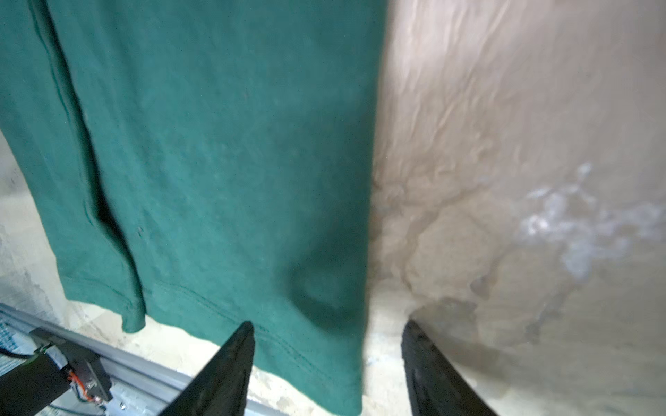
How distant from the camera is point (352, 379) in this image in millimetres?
116

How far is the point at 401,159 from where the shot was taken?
0.077m

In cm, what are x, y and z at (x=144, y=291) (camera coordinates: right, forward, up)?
(-13.3, 16.8, -5.7)

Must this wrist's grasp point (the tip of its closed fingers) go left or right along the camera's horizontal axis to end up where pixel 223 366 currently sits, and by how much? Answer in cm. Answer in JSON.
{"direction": "left", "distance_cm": 3.0}

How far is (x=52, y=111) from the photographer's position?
0.130m

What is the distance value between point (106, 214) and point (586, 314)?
0.236m

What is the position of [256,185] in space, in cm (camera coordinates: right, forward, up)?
(-2.9, 9.3, 0.8)

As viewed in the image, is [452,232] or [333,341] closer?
[452,232]

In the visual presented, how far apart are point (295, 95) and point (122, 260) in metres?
0.164

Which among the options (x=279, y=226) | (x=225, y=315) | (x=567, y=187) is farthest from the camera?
(x=225, y=315)

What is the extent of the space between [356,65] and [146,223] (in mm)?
135

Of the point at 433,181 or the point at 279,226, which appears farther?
the point at 279,226

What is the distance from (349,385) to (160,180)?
13.3cm

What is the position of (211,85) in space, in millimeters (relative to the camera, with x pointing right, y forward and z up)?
(-43, 86, 41)

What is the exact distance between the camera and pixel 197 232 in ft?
0.377

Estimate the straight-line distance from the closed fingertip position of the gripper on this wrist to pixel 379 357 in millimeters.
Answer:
32

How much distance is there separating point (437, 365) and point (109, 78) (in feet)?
0.548

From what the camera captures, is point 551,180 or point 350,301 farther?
point 350,301

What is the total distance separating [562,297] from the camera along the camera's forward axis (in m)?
0.071

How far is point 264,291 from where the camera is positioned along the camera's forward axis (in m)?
0.114

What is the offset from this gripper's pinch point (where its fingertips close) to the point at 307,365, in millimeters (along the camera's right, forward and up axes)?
(-10, 27, -27)

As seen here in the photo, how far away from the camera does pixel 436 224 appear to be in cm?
7.9

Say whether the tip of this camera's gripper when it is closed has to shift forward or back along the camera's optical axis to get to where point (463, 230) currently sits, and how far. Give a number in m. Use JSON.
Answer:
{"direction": "back", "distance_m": 0.018}

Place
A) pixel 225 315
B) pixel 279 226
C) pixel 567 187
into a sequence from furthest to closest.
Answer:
pixel 225 315
pixel 279 226
pixel 567 187

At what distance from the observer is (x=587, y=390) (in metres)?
0.076

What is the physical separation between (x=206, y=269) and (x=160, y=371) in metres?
0.188

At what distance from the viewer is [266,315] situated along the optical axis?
0.121 metres
